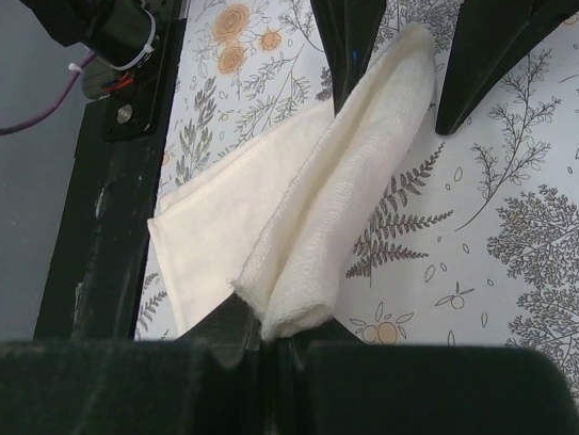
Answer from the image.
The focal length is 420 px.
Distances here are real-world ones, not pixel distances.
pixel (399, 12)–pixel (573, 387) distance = 10 inches
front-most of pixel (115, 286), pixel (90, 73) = pixel (115, 286)
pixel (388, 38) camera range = 11 inches
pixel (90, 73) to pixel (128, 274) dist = 10 inches
